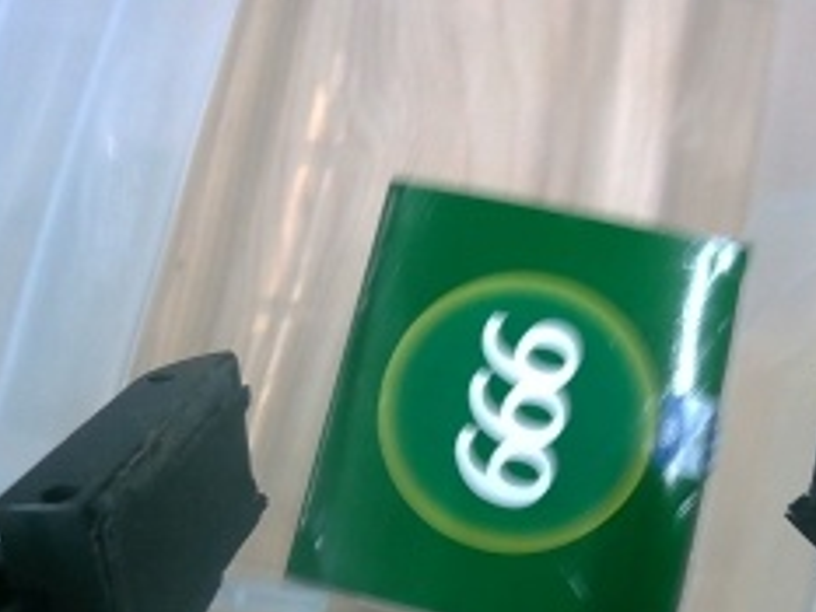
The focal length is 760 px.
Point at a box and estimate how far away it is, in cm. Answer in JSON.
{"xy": [43, 215], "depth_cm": 25.1}
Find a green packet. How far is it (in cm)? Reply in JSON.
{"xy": [502, 498], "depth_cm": 14.9}
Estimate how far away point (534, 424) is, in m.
0.150
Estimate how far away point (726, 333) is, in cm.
15.2
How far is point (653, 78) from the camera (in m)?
0.247
